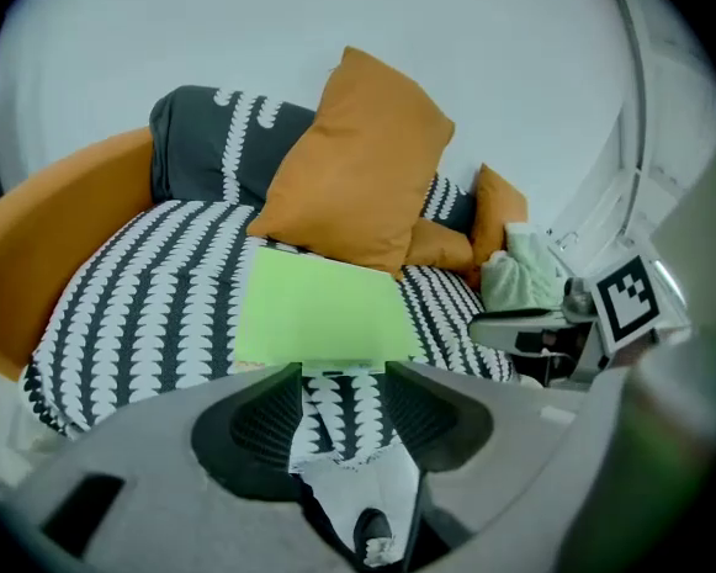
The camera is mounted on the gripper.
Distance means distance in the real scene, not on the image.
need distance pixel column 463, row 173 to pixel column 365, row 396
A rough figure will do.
Somewhere around 83 cm.
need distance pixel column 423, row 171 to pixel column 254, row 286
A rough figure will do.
Somewhere around 43 cm.
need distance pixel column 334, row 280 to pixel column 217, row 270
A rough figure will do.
Somewhere around 20 cm.
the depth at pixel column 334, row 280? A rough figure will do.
That's 28 cm.
